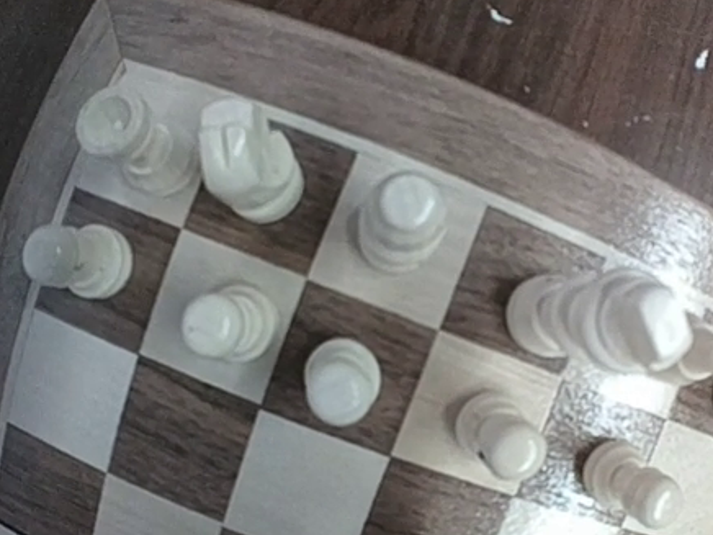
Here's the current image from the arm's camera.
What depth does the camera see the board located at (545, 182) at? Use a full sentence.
Measured from the camera, the board located at (545, 182) is 12 cm away.
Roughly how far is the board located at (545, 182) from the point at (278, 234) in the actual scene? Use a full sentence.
The 3D distance between the board located at (545, 182) and the point at (278, 234) comes to 6 cm.
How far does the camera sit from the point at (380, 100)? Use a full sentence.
The z-distance from the camera to the point at (380, 100) is 12 cm.
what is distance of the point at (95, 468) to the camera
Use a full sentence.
The point at (95, 468) is at a depth of 12 cm.
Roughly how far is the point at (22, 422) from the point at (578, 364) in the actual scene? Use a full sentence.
The straight-line distance between the point at (22, 422) and the point at (578, 364) is 14 cm.
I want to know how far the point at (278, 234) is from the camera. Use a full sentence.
Seen from the camera, the point at (278, 234) lies at a depth of 12 cm.
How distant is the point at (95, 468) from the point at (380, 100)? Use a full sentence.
The actual distance between the point at (380, 100) and the point at (95, 468) is close to 11 cm.
